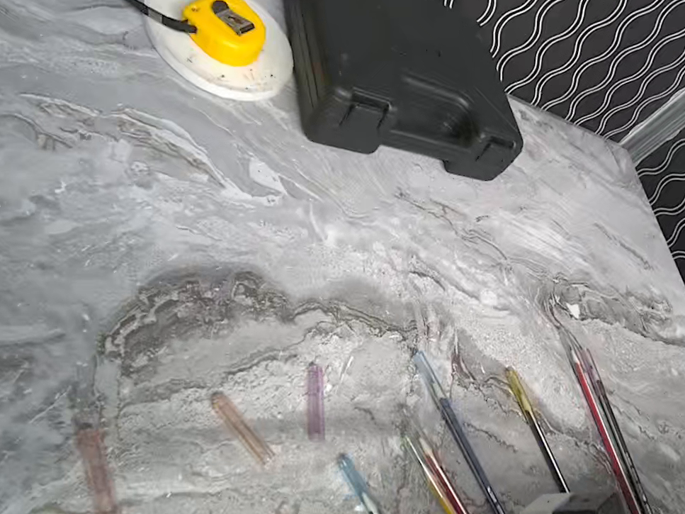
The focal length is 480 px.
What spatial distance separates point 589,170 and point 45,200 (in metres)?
0.65

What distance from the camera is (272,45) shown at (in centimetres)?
46.0

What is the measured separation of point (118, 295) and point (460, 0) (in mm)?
501

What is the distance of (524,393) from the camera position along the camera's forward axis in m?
0.40

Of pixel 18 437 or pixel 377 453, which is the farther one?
pixel 377 453

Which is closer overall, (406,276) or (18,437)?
(18,437)

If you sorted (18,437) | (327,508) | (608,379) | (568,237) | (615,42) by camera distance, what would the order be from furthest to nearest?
(615,42), (568,237), (608,379), (327,508), (18,437)

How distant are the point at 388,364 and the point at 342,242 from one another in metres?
0.10

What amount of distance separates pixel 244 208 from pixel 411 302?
0.494 ft

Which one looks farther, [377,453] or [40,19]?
[40,19]

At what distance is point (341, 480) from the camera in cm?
30.7

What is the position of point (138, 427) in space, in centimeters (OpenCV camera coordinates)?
(-10.8, 8.9, 27.9)

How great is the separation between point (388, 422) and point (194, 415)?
0.13 meters

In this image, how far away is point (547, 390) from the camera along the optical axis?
423 mm

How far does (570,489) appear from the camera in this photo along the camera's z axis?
0.38 metres

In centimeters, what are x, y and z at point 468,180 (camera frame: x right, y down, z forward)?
(14.4, -8.0, 52.1)

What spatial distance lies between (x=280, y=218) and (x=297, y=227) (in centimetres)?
1.4

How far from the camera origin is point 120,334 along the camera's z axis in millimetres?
299

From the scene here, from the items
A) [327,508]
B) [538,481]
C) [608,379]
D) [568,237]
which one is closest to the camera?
[327,508]

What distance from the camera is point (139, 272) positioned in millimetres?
321

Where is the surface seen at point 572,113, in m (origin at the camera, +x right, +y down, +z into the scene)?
(0.382, -0.222, 0.744)

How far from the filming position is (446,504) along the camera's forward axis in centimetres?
32.5

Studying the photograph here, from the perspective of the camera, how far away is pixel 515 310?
0.45 metres
